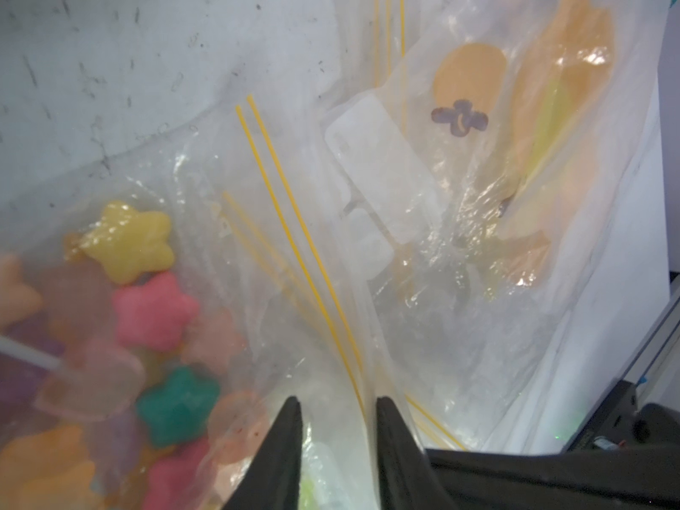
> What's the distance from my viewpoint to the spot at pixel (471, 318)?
17.3 cm.
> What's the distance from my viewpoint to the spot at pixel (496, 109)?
15.7 cm.
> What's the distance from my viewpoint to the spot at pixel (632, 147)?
27.2 cm.
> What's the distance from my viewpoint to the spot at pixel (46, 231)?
8.4 cm.
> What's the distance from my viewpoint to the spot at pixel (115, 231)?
8.8 cm.
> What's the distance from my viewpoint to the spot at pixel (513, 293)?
19.2 cm.
